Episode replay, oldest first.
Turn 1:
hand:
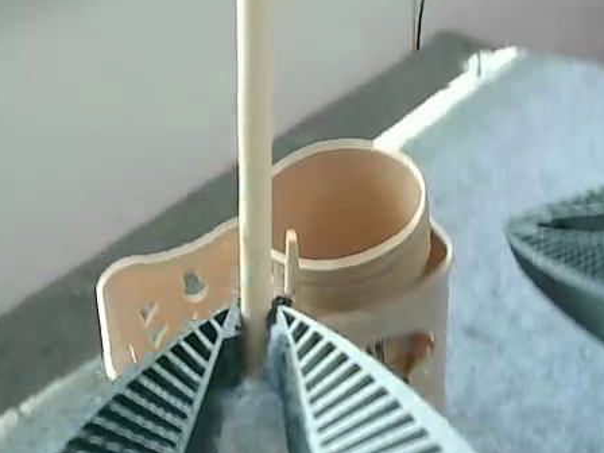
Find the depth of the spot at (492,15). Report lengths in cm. Around 82.0 centimeters.
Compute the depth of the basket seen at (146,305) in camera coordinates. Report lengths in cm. Around 28.5 centimeters.
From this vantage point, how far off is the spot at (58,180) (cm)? Around 49.7 centimeters.
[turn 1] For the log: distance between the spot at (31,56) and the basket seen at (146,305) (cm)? Around 26.2 centimeters.
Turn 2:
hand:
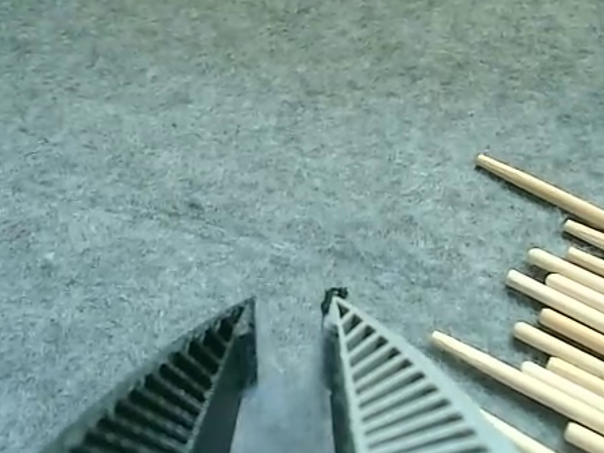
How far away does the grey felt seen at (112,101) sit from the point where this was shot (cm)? Around 28.3 centimeters.
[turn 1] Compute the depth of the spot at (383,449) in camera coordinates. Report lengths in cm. Around 9.0 centimeters.
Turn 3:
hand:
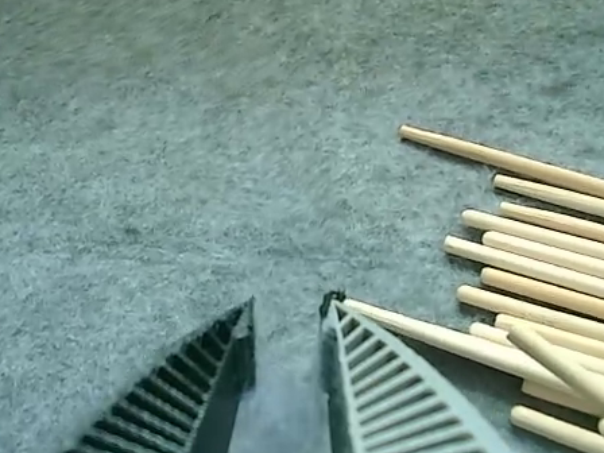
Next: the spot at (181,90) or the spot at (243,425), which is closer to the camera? The spot at (243,425).
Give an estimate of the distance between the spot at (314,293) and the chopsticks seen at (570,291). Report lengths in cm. Around 8.0 centimeters.
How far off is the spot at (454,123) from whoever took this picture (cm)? Around 24.0 centimeters.
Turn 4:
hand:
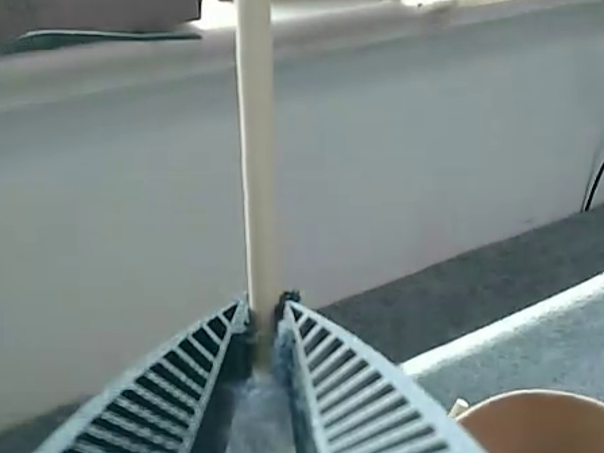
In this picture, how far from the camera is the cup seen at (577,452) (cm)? Around 20.9 centimeters.
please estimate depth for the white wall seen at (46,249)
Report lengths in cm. Around 39.5 centimeters.
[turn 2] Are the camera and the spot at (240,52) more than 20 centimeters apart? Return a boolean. True
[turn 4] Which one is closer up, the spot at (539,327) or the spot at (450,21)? The spot at (450,21).
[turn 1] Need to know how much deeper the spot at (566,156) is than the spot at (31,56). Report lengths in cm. Around 10.6 centimeters.
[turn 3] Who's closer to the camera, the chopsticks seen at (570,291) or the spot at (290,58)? The chopsticks seen at (570,291).
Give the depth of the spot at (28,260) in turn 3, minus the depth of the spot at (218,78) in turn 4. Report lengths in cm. -16.1 centimeters.
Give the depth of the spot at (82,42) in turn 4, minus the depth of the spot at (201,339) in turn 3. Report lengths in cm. 20.3 centimeters.
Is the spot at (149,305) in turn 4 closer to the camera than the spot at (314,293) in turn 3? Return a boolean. False
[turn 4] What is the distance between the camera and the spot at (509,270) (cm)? Around 60.0 centimeters.
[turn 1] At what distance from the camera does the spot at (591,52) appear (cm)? Around 105.0 centimeters.
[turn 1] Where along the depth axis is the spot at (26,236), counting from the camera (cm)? Around 49.6 centimeters.
